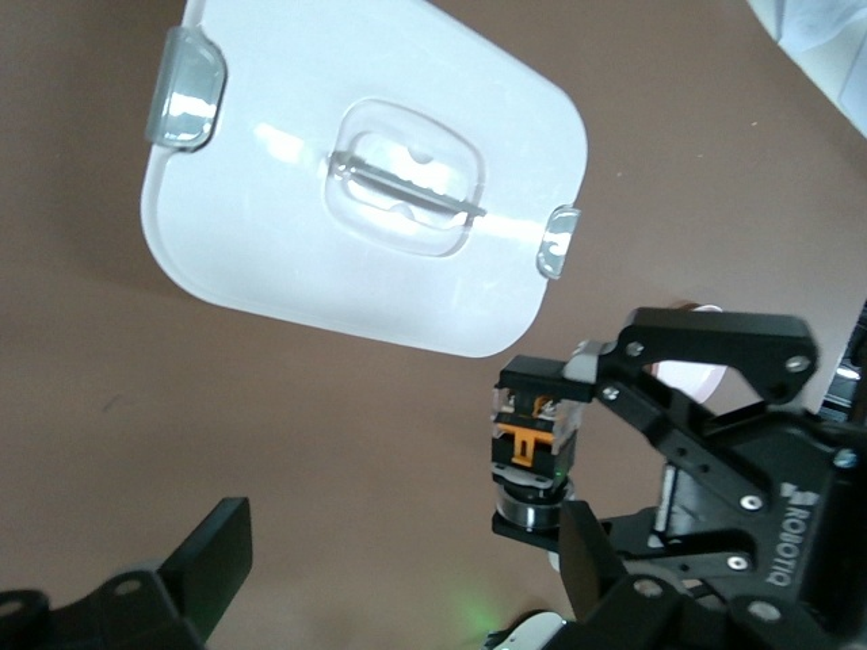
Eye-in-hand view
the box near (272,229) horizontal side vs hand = left
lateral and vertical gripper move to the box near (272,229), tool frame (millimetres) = left: 97; up: 112
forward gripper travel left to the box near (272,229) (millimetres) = 188
